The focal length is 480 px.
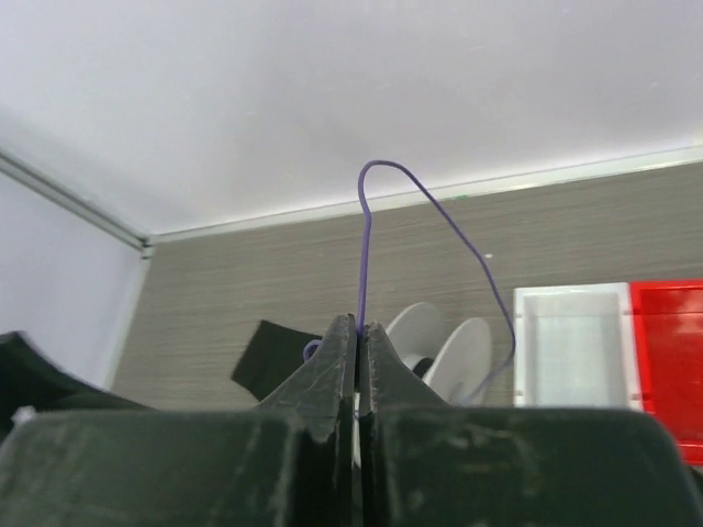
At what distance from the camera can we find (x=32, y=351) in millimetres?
329

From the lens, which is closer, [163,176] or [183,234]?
[163,176]

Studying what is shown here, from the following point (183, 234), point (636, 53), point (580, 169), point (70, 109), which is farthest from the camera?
point (183, 234)

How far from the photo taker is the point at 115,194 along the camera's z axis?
93.4 centimetres

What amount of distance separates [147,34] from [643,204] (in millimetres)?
668

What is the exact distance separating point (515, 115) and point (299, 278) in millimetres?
425

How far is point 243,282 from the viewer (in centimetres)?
87.2

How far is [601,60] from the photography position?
1.740 ft

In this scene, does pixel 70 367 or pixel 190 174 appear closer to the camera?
pixel 190 174

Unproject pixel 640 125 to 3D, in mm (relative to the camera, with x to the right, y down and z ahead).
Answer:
(378, -180, 604)

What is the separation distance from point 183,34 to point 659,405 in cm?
69.4

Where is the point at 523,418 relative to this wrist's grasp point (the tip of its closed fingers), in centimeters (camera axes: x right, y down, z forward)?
(1.0, -0.9, -11.6)

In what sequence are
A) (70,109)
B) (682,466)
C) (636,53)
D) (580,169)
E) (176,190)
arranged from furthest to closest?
1. (176,190)
2. (70,109)
3. (580,169)
4. (636,53)
5. (682,466)

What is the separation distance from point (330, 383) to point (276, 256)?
0.787 meters

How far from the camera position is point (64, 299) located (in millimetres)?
937

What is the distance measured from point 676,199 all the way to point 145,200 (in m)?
0.895

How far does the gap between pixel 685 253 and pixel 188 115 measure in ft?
2.288

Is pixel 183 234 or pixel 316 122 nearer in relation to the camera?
pixel 316 122

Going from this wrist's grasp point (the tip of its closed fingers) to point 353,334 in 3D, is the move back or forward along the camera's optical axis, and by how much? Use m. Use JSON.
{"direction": "back", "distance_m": 0.026}

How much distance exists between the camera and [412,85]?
0.601 meters

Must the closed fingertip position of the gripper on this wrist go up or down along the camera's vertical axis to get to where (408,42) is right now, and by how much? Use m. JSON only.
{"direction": "up", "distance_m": 0.274}

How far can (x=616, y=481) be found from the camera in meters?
0.031

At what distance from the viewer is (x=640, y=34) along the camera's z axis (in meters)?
0.496

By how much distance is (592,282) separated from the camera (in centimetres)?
59.9

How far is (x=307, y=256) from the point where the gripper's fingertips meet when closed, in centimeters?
68.9

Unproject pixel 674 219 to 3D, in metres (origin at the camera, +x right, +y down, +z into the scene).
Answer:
(0.414, -0.057, 0.588)

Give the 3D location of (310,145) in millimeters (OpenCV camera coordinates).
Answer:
(-62, -180, 729)
